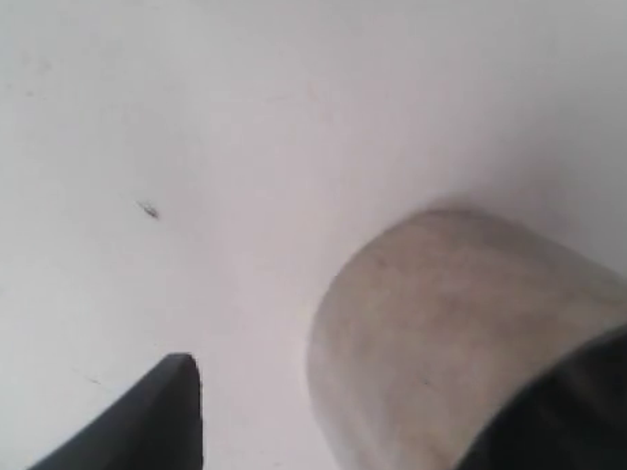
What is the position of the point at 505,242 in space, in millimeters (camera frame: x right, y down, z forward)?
(42, 2, 146)

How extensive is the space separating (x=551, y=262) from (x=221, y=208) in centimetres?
7.3

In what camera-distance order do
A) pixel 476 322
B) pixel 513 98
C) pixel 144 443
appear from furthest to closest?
pixel 513 98, pixel 476 322, pixel 144 443

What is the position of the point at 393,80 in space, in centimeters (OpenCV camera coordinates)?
(1.9, -3.7, 15.8)

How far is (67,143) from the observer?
0.14m

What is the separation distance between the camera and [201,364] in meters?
0.16

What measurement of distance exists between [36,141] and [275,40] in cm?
5.5

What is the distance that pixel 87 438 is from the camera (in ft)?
0.29

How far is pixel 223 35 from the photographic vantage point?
0.479ft

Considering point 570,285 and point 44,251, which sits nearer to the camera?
point 570,285

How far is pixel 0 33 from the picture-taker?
136 millimetres

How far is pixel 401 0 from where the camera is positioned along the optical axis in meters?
0.15

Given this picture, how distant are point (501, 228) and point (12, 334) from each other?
112mm

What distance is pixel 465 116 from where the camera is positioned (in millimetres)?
165

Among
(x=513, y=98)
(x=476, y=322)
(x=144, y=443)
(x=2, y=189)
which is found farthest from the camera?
(x=513, y=98)

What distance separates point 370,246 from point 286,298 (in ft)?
0.08

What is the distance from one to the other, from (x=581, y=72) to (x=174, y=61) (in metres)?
0.10

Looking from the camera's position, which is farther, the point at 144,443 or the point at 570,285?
the point at 570,285

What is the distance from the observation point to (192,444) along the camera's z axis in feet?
0.37

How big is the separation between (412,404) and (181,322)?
0.214 ft

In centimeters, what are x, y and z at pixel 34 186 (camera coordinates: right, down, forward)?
(-5.8, -1.0, 14.4)

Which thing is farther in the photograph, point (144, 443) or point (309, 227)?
point (309, 227)

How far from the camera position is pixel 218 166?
152 millimetres
